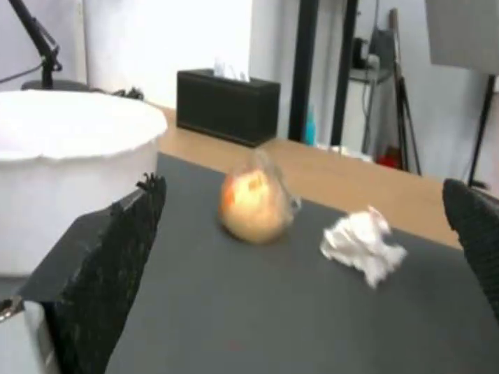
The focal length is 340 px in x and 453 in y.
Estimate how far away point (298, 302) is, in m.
0.328
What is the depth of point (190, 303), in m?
0.310
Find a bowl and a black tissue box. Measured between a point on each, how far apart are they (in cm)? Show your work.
Bowl: pixel (40, 138), depth ~ 43.0 cm
Black tissue box: pixel (234, 110), depth ~ 73.5 cm
Difference in the image plane ~ 22.0 cm
Depth difference = 73.5 - 43.0 = 30.5 cm
Straight-line distance = sqrt(difference in the image plane**2 + depth difference**2) = sqrt(22.0**2 + 30.5**2) = 37.6 cm
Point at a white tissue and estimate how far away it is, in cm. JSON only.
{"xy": [355, 243], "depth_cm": 37.1}
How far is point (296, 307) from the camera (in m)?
0.321
